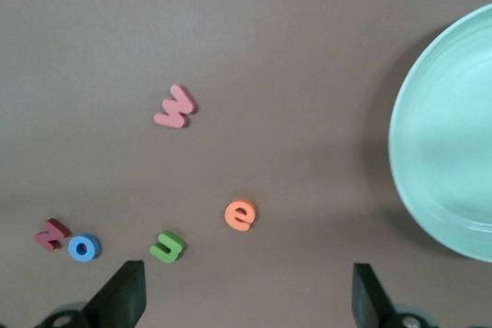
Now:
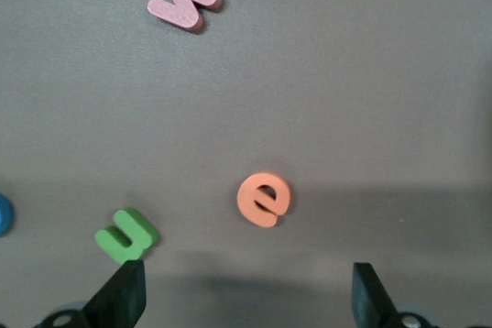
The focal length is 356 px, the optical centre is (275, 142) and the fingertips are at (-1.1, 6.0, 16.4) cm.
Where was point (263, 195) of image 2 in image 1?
[239, 213]
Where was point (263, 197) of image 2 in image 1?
[239, 214]
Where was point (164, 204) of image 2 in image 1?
[184, 226]
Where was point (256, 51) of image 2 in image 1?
[220, 134]
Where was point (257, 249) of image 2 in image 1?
[241, 244]
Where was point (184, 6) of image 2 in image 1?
[174, 116]
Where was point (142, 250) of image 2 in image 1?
[177, 254]
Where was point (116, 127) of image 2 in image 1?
[148, 187]
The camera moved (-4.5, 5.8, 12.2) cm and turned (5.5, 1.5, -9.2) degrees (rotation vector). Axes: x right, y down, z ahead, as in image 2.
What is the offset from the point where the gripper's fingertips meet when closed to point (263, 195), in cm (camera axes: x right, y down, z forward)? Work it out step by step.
Match in image 1: (239, 213)
Lens distortion: small
With the camera's turn undone = (239, 213) rotated by (-5.5, -1.5, 9.2) degrees = (215, 242)
Disparity in x = 215 - 263 = -48 px
Pixels from centre = 215 - 275 = -60 px
Depth = (focal length · move right - pixels from centre · move ahead) / disparity = (356 · (-4.5) - (-60) · 12.2) / (-48) = (-1602 - (-732)) / (-48) = -870 / (-48) = 18.1 cm
Right of the camera = (x - centre x) · depth / focal length = (263 - 275) · 18.1 / 356 = -0.6 cm
Down from the camera = (y - centre y) · depth / focal length = (195 - 142) · 18.1 / 356 = 2.7 cm
From the fingertips = (right, down, depth) - fingertips = (-0.6, 2.7, 18.1) - (-1.1, 6.0, 16.4) = (0.5, -3.3, 1.7) cm
Would the fingertips close on that exact spot? no
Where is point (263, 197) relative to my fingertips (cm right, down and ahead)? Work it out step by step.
Match in image 1: (239, 214)
Lens distortion: small
With the camera's turn undone = (239, 214) rotated by (-5.5, -1.5, 9.2) degrees = (214, 243)
Disparity in x = 214 - 263 = -49 px
Pixels from centre = 214 - 275 = -61 px
Depth = (focal length · move right - pixels from centre · move ahead) / disparity = (356 · (-4.5) - (-61) · 12.2) / (-49) = (-1602 - (-744.2)) / (-49) = -857.8 / (-49) = 17.5 cm
Right of the camera = (x - centre x) · depth / focal length = (263 - 275) · 17.5 / 356 = -0.6 cm
Down from the camera = (y - centre y) · depth / focal length = (197 - 142) · 17.5 / 356 = 2.7 cm
From the fingertips = (right, down, depth) - fingertips = (-0.6, 2.7, 17.5) - (-1.1, 6.0, 16.4) = (0.5, -3.3, 1.1) cm
Would the fingertips close on that exact spot? no
